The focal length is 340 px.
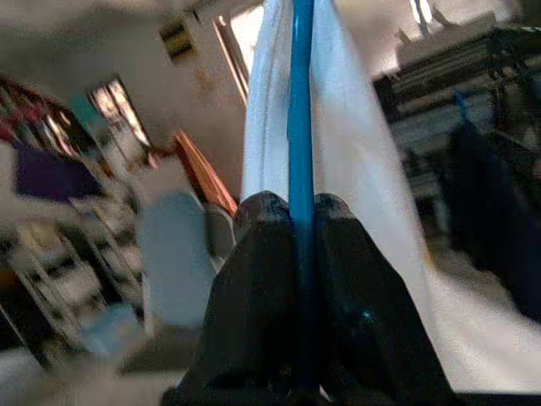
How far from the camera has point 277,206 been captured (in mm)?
85

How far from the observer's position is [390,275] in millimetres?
66

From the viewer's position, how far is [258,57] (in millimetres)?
131

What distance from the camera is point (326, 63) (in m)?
0.127

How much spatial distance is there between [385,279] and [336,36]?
0.326ft

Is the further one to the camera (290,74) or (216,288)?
(290,74)

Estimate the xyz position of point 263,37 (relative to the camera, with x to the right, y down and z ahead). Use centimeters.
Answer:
(-0.3, -6.3, 13.3)

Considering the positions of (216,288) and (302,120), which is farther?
(302,120)

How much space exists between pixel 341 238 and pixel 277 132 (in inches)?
2.52

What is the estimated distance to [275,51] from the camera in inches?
5.08

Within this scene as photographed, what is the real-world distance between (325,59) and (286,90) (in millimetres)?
20

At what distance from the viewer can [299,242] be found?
3.03 inches

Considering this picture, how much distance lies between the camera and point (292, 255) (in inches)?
2.65

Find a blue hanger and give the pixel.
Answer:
(301, 101)

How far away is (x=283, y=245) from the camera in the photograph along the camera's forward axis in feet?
0.223

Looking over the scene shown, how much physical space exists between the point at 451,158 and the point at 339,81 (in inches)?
28.69

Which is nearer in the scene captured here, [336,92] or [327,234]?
[327,234]

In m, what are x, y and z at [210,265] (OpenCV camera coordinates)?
(-0.172, 0.186, 0.971)
